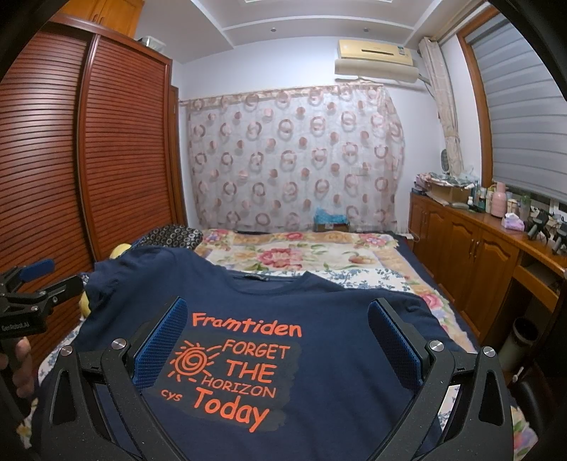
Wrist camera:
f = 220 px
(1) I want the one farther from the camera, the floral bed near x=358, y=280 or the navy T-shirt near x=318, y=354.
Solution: the floral bed
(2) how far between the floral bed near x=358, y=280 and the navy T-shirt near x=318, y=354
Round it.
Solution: 0.2m
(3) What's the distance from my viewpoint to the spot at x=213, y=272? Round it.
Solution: 0.5m
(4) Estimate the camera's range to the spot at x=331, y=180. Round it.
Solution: 2.1m
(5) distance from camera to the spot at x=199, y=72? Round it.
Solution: 1.9m
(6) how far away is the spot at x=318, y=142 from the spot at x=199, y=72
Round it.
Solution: 1.6m
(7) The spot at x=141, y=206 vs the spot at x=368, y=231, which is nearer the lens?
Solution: the spot at x=141, y=206
